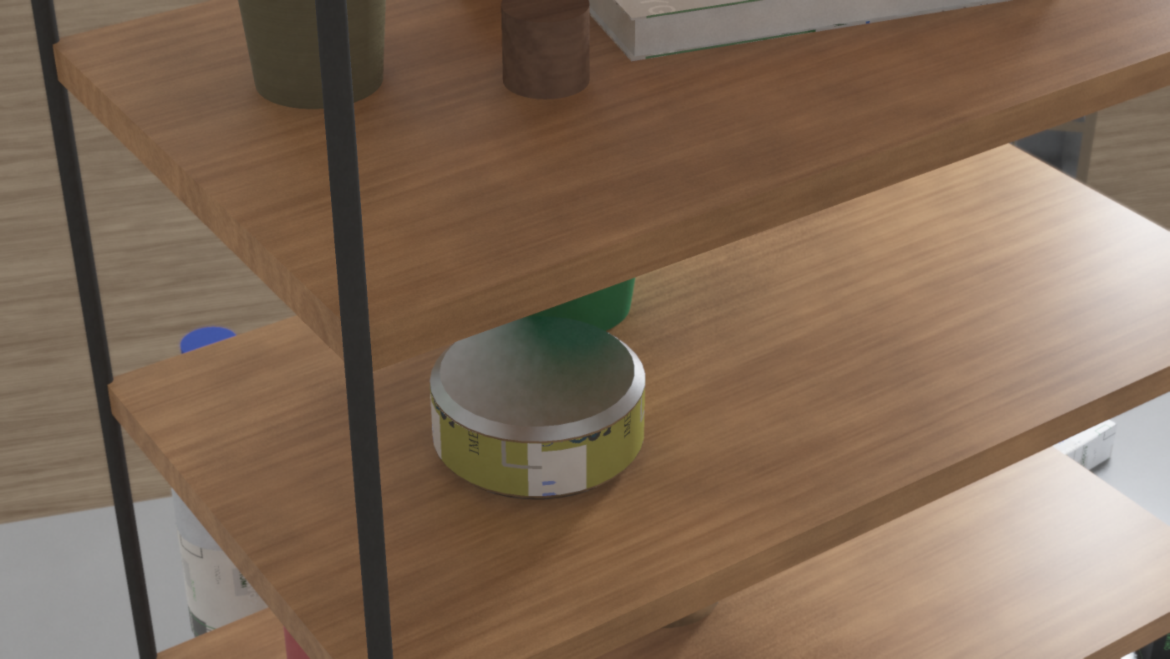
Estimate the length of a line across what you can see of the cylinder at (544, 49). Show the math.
Physical span ≈ 3.1 cm
Opposite edges: (502, 49), (589, 49)
Apparent span = 589 − 502 = 87 px
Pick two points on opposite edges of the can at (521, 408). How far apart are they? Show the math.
Physical span ≈ 8.2 cm
Opposite edges: (431, 408), (643, 408)
Apparent span = 643 − 431 = 212 px
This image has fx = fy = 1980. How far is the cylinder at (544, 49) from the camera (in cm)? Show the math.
Distance from the camera = focal length × physical span ÷ apparent span = 1980 × 3.1 ÷ 87 = 70.6 cm
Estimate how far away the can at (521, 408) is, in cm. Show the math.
Distance from the camera = focal length × physical span ÷ apparent span = 1980 × 8.2 ÷ 212 = 76.6 cm
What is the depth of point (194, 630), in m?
1.123
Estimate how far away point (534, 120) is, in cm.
69.3
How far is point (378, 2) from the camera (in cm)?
69.3
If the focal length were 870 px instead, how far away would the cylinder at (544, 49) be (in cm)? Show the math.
Distance from the camera = focal length × physical span ÷ apparent span = 870 × 3.1 ÷ 87 = 31.0 cm
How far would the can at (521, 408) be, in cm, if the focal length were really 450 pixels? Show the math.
Distance from the camera = focal length × physical span ÷ apparent span = 450 × 8.2 ÷ 212 = 17.4 cm
